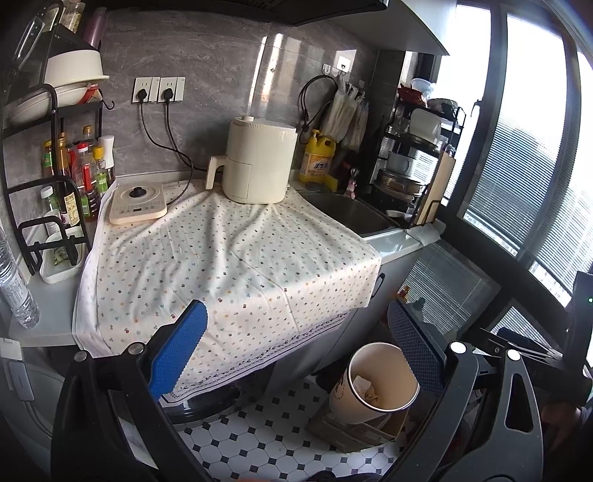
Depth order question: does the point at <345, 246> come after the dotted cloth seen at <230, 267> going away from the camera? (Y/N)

Y

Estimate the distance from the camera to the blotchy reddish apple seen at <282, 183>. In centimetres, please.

Blotchy reddish apple not found

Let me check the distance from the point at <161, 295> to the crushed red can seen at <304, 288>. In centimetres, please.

Not in this picture

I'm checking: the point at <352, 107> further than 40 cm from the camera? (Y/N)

Y

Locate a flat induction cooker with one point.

<137, 202>

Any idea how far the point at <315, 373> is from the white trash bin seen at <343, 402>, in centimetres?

~68.4 cm

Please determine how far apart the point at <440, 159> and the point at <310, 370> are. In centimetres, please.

~110.3 cm

